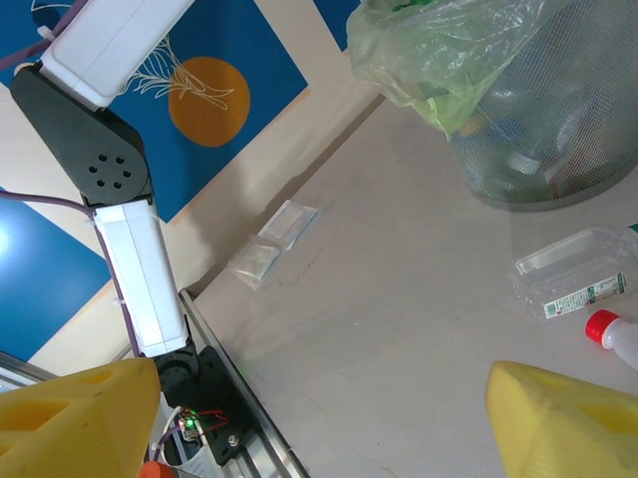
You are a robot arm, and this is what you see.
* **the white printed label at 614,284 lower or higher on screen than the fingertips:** higher
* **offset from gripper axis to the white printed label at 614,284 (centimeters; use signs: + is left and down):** (-26.8, 12.4)
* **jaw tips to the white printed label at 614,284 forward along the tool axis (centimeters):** 23.1
